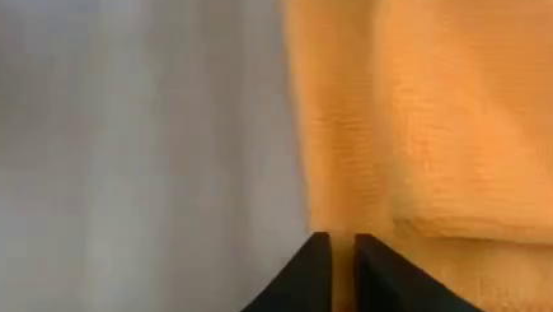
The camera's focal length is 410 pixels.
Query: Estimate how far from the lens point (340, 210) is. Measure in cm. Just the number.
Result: 11.2
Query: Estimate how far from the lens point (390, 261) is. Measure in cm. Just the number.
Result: 8.3
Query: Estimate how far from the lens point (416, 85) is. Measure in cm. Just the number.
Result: 11.6
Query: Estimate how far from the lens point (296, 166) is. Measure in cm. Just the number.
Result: 12.0
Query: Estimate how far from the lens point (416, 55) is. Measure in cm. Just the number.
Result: 12.0
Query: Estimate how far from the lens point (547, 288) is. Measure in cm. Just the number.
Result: 10.0
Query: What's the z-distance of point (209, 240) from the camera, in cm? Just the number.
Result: 11.5
